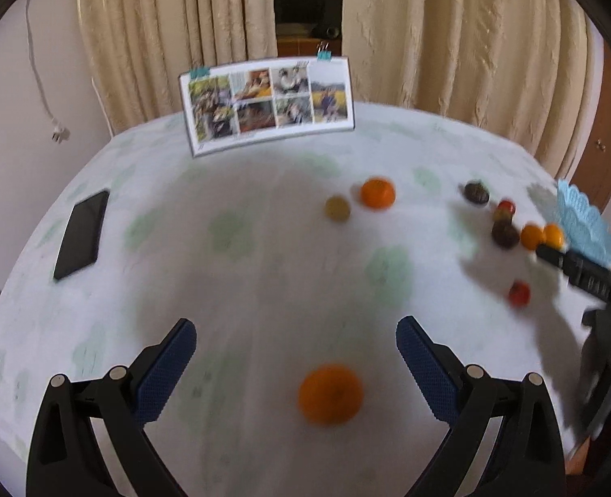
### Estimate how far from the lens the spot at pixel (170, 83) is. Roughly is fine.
551 millimetres

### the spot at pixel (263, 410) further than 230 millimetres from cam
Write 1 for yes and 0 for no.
0

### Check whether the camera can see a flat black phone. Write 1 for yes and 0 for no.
1

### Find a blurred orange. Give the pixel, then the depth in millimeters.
(331, 394), 121 millimetres

